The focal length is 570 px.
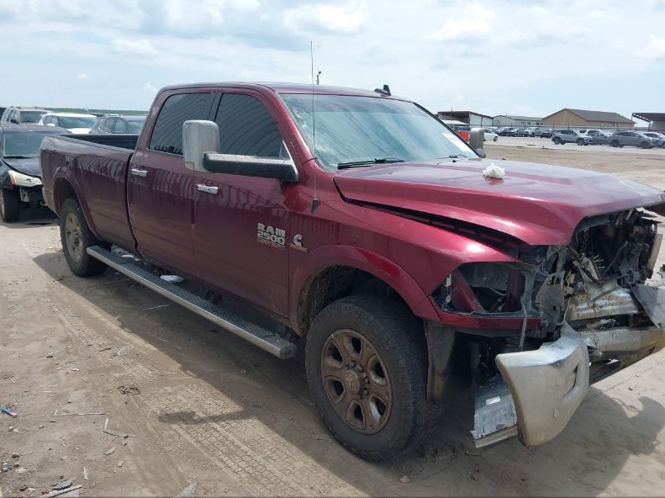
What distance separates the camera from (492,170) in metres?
3.00

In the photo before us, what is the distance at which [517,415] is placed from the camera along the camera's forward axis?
2485mm

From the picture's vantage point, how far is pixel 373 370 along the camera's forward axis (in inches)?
119

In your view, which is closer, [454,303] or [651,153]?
[454,303]

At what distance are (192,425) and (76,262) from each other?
3.66 m

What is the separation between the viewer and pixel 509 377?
95.5 inches

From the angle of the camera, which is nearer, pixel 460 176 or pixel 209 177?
pixel 460 176

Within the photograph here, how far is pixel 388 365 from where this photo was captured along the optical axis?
9.38 ft

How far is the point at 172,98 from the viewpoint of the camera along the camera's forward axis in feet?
15.6

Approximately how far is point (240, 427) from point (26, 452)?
119cm

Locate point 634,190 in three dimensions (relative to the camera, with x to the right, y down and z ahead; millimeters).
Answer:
(1662, -322, 3173)

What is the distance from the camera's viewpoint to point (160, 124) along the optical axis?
4.76 metres

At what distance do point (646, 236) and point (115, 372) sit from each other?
3.62 meters

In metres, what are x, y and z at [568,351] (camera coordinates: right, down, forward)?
(1.04, 0.45, 2.53)

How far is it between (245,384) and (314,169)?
1636 mm

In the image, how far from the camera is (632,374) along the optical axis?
170 inches

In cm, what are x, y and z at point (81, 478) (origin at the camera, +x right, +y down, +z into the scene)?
(-131, 119, 298)

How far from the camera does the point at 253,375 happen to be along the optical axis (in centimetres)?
415

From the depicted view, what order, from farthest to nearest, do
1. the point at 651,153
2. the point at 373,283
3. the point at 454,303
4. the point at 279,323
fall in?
1. the point at 651,153
2. the point at 279,323
3. the point at 373,283
4. the point at 454,303

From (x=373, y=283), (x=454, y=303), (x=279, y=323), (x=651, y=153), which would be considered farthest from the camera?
(x=651, y=153)

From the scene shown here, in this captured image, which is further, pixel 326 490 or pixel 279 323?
pixel 279 323

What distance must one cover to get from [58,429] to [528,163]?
3505mm

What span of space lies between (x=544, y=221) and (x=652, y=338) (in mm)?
1129
